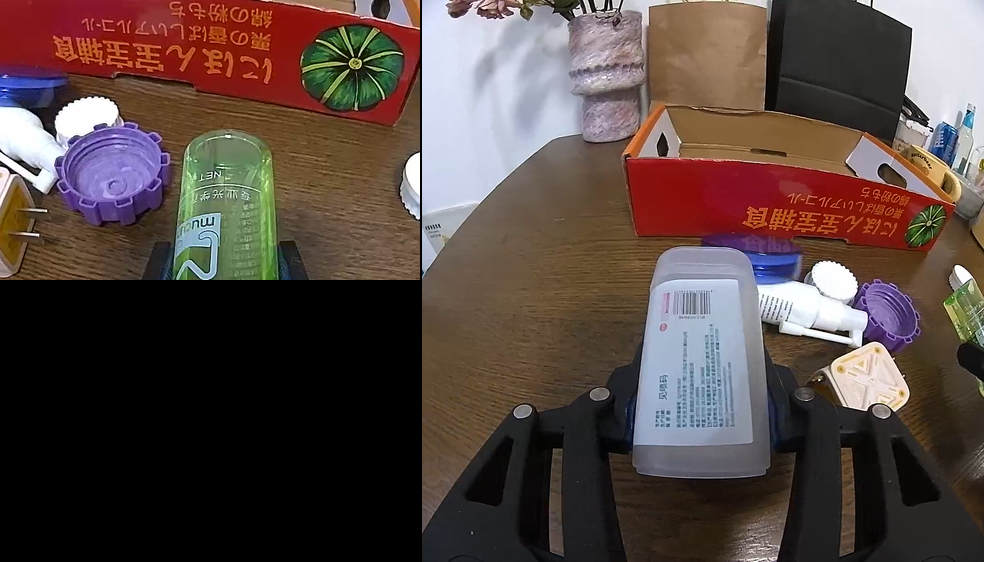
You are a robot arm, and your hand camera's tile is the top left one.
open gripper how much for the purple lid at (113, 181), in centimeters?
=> 5 centimeters
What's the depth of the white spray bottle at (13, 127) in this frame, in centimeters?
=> 18 centimeters
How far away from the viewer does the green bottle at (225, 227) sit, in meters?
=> 0.10 meters
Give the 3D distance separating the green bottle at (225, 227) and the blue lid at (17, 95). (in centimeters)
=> 16 centimeters
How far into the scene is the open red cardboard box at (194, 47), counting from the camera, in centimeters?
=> 22 centimeters
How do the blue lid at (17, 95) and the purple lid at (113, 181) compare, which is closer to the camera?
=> The purple lid
